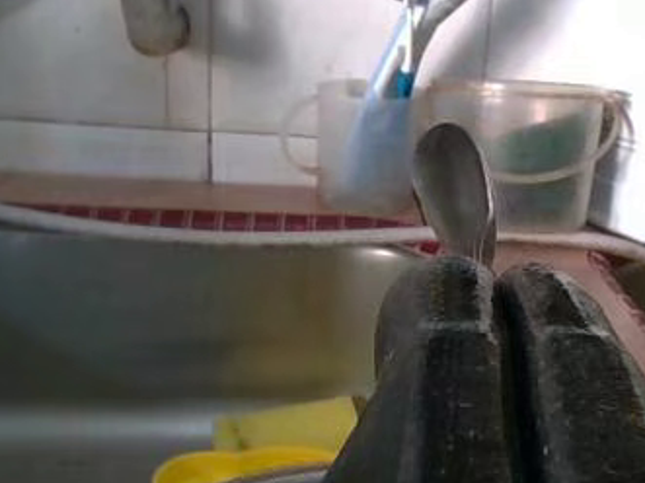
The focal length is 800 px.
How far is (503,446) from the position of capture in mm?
63

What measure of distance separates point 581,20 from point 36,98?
1.256ft

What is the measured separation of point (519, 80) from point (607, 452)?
21.31 inches

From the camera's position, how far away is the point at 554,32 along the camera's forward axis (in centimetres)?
54.7

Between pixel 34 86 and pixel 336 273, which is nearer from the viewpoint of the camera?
pixel 336 273

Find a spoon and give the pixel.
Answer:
(453, 185)

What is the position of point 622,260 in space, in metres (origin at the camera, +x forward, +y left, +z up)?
(0.488, -0.193, -0.012)

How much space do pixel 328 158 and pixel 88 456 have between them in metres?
0.246

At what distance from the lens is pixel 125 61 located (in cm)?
55.4

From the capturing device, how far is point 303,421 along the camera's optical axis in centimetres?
52.1

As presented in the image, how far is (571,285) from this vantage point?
90 millimetres

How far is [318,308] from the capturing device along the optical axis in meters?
0.519

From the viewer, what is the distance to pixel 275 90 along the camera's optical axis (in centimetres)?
56.2

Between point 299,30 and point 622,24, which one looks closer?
point 622,24

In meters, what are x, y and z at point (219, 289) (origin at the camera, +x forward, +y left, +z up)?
(0.515, 0.065, -0.030)

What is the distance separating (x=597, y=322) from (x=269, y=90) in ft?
1.644

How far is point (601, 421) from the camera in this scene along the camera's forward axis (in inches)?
2.46
